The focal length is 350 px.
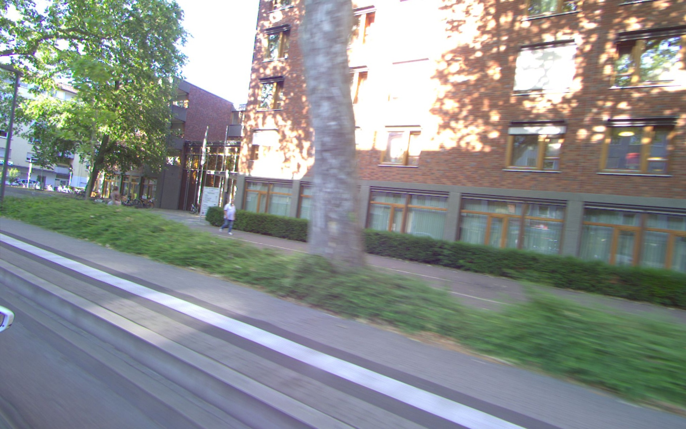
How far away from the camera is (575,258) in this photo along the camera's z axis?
39.3ft

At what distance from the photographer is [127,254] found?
23.5 feet

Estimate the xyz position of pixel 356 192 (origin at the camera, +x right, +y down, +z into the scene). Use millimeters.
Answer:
(194, -479, 5529)

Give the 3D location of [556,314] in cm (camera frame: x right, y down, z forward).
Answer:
(227, 93, 376)

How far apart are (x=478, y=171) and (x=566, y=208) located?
3.55 metres

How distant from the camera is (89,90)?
10.2 meters

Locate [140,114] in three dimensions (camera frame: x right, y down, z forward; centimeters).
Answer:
(-1794, -927, 3107)

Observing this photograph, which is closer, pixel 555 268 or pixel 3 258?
pixel 3 258

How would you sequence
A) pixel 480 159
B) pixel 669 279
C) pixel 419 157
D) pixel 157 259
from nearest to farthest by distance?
1. pixel 157 259
2. pixel 669 279
3. pixel 480 159
4. pixel 419 157

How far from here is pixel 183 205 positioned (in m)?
37.6

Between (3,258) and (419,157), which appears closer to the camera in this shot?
(3,258)

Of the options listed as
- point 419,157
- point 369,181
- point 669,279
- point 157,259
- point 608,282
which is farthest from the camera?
point 369,181

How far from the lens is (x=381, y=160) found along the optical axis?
17.5m

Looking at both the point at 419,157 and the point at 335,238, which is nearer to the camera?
the point at 335,238

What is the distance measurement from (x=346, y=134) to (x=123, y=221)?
641 cm

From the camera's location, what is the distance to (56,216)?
9.57 metres

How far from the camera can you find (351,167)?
5363 mm

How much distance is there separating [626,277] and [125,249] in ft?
45.3

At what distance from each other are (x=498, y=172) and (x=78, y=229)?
570 inches

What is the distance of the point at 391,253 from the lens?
14947mm

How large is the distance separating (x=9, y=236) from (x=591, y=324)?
10258mm

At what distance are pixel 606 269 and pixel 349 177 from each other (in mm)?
10303

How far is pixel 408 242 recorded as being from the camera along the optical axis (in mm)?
14557
